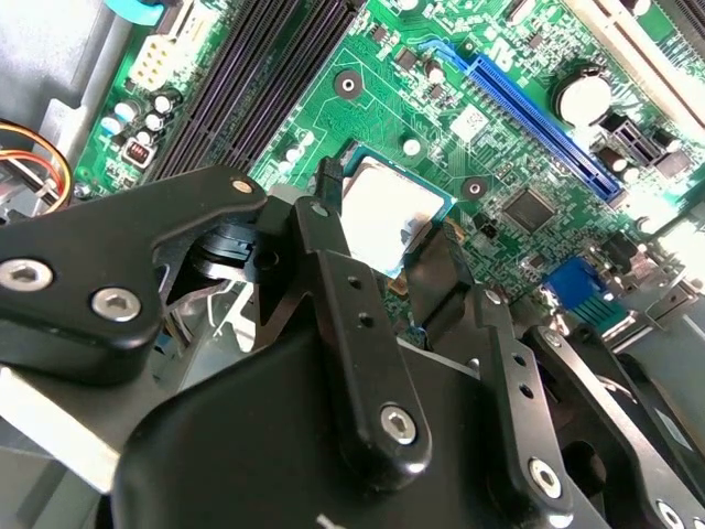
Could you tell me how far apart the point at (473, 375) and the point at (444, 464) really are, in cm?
2.9 cm.
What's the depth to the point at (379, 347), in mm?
77 mm.
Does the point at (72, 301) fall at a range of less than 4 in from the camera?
Yes.
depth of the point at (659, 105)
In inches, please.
7.0 in.
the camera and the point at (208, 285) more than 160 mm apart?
No.
